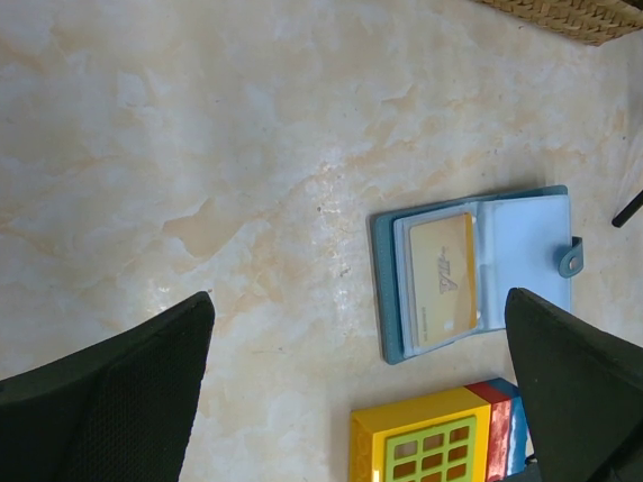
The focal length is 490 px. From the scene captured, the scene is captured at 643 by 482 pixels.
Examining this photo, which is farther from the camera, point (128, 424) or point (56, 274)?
point (56, 274)

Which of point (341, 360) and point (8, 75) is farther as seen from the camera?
point (341, 360)

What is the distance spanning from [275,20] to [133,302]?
0.173 m

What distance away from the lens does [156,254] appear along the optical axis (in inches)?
10.53

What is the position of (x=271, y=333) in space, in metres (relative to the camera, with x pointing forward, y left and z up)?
(0.299, 0.030, -0.056)

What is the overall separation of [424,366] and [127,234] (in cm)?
21.8

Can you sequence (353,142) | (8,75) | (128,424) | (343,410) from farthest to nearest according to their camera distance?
(343,410) → (353,142) → (8,75) → (128,424)

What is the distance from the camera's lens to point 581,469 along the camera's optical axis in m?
0.094

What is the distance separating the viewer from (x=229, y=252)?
282 millimetres

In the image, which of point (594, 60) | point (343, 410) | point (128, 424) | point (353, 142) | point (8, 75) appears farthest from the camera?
point (594, 60)

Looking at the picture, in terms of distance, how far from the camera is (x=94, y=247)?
25.6 cm

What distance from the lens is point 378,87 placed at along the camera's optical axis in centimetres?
30.2

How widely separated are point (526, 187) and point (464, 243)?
0.078 meters

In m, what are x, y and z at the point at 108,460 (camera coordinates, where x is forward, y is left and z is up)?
(0.089, 0.038, -0.039)

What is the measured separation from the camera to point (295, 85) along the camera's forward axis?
28.2cm

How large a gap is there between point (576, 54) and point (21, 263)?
0.394 m

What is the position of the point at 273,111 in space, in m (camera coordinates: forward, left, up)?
(0.279, 0.027, 0.074)

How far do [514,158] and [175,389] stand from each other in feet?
1.017

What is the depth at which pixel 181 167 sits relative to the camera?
0.265 m

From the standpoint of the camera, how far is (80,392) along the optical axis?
0.081 m

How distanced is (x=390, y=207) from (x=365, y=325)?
0.264ft

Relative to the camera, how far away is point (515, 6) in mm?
314
